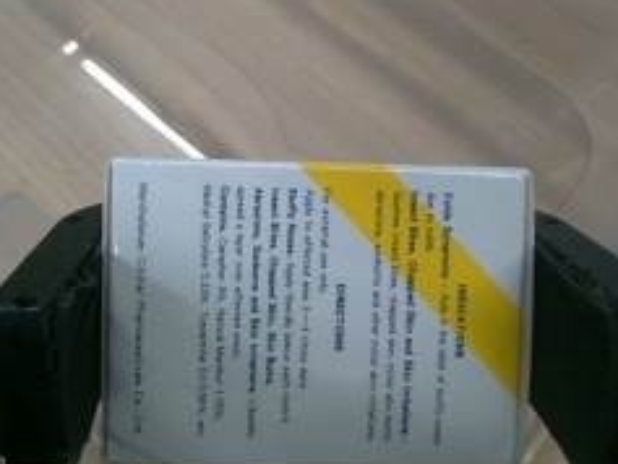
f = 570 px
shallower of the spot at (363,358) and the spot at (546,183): the spot at (363,358)
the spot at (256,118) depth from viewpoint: 208 millimeters
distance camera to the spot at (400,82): 215 millimeters
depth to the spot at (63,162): 198 millimeters
